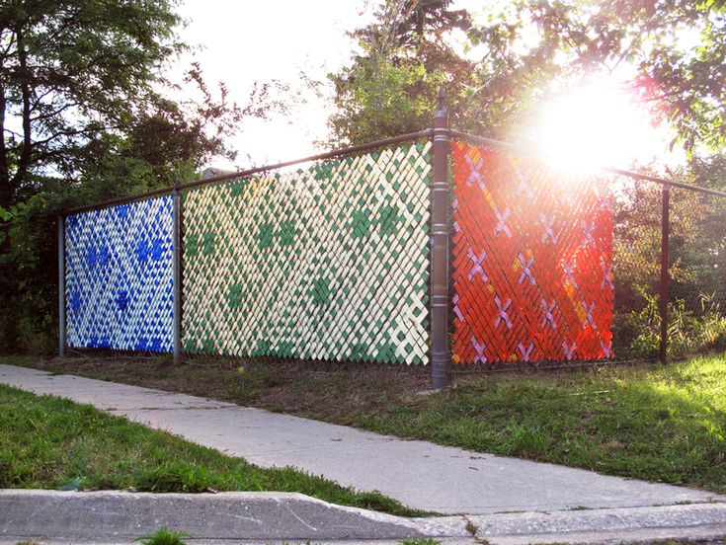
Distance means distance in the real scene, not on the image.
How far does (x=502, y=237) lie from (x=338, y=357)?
2.00 meters

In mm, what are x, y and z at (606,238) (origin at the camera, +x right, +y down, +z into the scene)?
(2776, -388, 8000)

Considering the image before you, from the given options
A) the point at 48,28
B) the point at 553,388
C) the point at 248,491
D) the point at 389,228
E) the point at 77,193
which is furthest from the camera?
the point at 48,28

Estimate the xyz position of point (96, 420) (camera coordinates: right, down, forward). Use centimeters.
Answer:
(-192, 106, 506)

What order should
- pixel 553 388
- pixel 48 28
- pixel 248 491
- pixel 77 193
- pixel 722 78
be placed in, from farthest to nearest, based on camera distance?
pixel 48 28, pixel 77 193, pixel 722 78, pixel 553 388, pixel 248 491

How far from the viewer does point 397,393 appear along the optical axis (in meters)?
6.07

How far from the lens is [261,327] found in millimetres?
7953

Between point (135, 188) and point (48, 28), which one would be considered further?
point (48, 28)

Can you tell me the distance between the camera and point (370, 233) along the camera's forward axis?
687 centimetres

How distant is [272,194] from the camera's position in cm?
805

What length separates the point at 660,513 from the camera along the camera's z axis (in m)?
3.34

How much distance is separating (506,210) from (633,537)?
4142mm

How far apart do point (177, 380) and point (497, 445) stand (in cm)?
456

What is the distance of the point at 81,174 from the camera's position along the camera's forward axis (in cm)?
1622

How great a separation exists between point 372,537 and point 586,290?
17.1ft

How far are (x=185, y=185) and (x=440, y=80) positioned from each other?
14.6m

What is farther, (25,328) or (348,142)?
(348,142)

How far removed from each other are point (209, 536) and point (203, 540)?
31 mm

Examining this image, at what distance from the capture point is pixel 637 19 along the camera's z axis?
10.7 metres

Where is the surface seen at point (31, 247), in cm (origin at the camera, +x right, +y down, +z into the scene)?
(-541, -41, 1146)

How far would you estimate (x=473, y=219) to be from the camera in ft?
21.4

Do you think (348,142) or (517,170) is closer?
(517,170)

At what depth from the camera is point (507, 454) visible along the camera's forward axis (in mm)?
4586
